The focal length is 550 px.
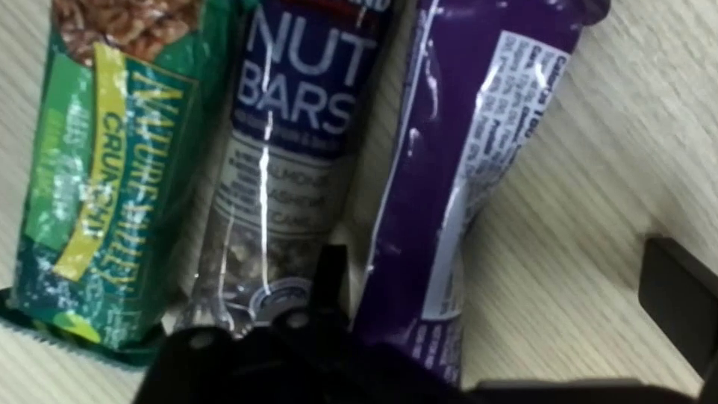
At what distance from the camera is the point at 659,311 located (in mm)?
145

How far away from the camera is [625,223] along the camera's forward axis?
153 millimetres

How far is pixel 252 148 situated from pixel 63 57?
0.047 metres

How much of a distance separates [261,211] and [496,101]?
0.064 m

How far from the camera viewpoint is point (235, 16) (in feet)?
0.424

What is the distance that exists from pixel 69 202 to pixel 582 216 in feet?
0.450

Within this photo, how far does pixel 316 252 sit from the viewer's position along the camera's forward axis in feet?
0.496

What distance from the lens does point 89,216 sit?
0.469 ft

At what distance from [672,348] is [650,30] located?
0.096 m

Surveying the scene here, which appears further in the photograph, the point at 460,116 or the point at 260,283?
the point at 260,283

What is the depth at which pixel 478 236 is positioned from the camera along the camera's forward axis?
0.524 feet

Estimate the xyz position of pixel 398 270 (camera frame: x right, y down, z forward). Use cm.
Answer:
(1.0, 1.7, 13.9)

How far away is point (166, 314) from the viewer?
178 mm

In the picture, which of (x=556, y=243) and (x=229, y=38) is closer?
(x=229, y=38)

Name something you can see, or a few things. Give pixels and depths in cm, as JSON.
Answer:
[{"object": "purple-wrapped bar", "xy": [432, 148], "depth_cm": 12.9}, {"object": "counter", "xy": [716, 125], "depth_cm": 14.0}, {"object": "Kirkland nut bar", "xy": [291, 140], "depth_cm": 13.5}, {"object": "green Nature Valley Crunchy bar", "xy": [126, 185], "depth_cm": 13.9}]

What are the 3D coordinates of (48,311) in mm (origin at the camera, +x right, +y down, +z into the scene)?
(-86, 31, 157)

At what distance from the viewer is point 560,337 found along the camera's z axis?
16.8cm

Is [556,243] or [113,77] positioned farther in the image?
[556,243]
